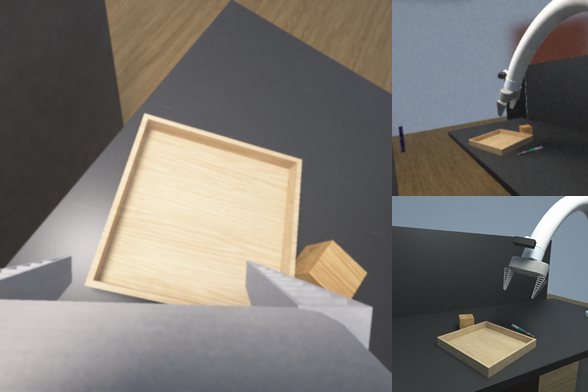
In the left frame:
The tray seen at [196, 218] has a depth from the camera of 340 mm.
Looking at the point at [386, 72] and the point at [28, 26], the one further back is the point at [386, 72].
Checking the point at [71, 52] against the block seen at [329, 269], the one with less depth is the block seen at [329, 269].
